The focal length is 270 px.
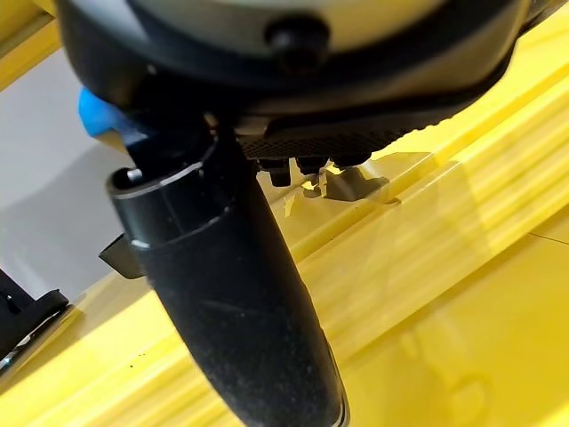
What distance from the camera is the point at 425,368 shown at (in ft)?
0.45

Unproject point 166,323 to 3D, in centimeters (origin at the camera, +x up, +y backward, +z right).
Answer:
(-4.3, -11.2, -4.9)

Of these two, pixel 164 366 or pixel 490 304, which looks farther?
pixel 490 304

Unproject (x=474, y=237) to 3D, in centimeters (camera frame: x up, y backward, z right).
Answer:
(-0.6, -10.6, 7.4)

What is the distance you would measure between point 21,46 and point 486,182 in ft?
1.96

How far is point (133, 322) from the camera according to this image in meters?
0.14

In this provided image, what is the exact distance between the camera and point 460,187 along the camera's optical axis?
0.10 meters

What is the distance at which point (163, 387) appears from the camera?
90 mm

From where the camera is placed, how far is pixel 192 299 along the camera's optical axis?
0.05m

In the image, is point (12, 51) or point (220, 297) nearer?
point (220, 297)

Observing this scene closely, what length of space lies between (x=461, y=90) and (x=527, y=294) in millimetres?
141

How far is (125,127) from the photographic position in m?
0.05

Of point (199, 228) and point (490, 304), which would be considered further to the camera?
point (490, 304)

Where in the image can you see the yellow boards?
(444, 267)

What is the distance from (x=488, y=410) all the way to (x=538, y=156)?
0.11 metres

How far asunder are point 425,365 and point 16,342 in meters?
0.52

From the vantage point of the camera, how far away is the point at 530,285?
5.60 inches

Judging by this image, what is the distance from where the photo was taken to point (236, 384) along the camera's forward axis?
6.2 centimetres
